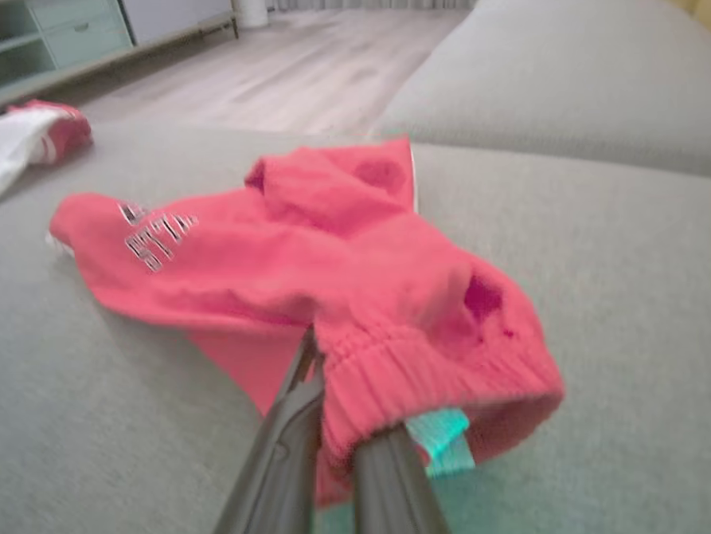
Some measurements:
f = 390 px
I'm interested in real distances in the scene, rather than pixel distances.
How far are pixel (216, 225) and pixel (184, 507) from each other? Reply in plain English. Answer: The Euclidean distance from pixel (216, 225) to pixel (184, 507) measures 13.7 cm.
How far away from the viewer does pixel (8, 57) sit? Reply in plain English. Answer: Pixel (8, 57) has a depth from the camera of 173.2 cm.
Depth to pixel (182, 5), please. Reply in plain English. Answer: In camera coordinates, pixel (182, 5) has a depth of 237.8 cm.
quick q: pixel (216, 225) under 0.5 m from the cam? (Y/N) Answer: Y
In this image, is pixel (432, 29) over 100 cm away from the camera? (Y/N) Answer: Y
